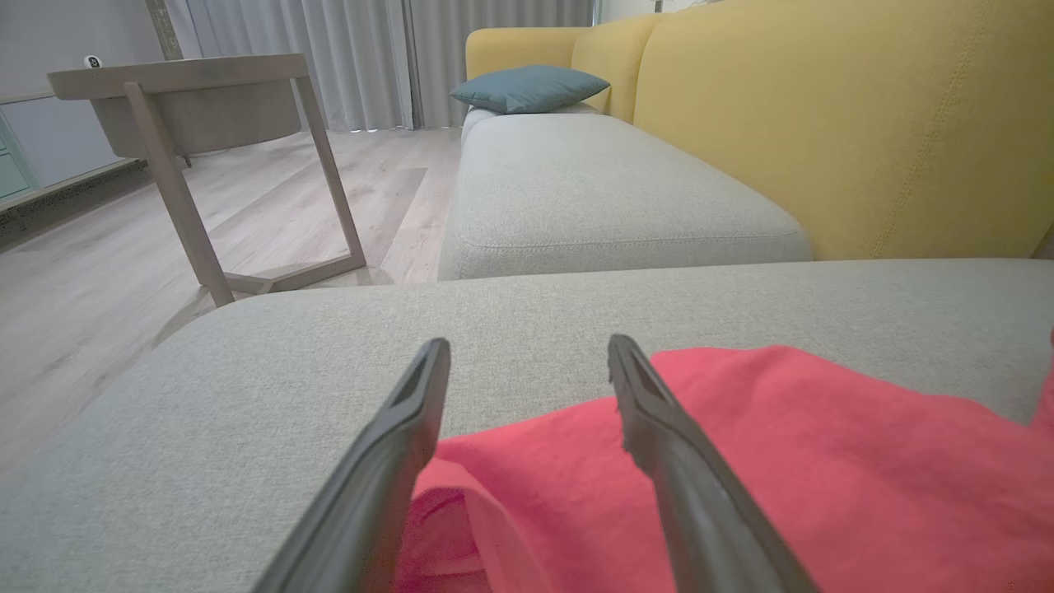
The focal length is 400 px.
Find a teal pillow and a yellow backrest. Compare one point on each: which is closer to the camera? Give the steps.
Teal pillow: at (532, 89), depth ≈ 148.1 cm
Yellow backrest: at (865, 105), depth ≈ 53.3 cm
Comparison: 53.3 < 148.1
Answer: yellow backrest
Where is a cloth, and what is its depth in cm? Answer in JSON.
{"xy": [960, 513], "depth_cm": 14.1}
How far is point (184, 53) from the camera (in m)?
2.62
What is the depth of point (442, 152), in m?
2.56
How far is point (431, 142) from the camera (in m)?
2.89
